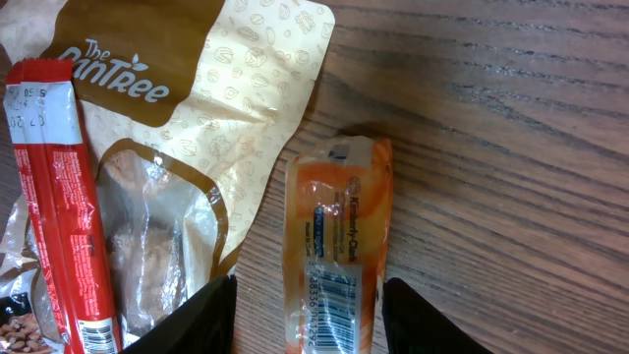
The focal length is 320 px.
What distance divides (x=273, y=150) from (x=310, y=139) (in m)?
0.016

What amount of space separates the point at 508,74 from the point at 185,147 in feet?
0.383

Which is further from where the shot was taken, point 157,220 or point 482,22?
point 157,220

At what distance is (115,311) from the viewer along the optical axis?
152mm

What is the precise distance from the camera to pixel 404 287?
3.26 inches

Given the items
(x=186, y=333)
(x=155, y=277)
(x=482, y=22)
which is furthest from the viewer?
(x=155, y=277)

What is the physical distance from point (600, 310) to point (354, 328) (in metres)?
0.096

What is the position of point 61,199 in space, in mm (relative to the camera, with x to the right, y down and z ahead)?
(-107, 10, 135)

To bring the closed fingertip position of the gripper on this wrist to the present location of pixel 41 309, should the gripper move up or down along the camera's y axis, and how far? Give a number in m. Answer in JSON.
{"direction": "down", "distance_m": 0.036}

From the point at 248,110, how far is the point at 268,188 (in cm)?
3.9

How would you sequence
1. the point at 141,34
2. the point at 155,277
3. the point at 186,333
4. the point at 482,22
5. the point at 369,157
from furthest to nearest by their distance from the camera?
the point at 155,277 > the point at 141,34 > the point at 482,22 > the point at 369,157 > the point at 186,333

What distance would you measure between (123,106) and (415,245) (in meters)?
0.127

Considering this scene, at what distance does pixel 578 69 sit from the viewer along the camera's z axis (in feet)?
0.328

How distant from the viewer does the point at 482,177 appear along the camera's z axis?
11.6 centimetres

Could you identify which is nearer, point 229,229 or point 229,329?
point 229,329

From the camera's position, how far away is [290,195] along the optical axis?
83 mm

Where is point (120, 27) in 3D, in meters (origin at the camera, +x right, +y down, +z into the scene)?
(-0.077, -0.060, 0.128)

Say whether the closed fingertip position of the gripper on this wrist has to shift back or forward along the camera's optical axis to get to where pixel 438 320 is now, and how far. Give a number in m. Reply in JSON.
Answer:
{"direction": "back", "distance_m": 0.028}

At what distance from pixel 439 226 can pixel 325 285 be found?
61 mm

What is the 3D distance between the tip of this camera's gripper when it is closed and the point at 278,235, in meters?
0.056

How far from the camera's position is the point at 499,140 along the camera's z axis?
111 mm

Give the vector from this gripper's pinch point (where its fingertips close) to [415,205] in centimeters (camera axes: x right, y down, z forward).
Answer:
(4.1, -2.3, 3.1)

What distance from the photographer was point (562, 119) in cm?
10.4

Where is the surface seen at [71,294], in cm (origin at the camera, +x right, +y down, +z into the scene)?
(-11.0, 5.5, 14.5)

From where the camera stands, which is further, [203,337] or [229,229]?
[229,229]

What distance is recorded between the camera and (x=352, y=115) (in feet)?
0.409

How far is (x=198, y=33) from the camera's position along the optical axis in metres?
0.121
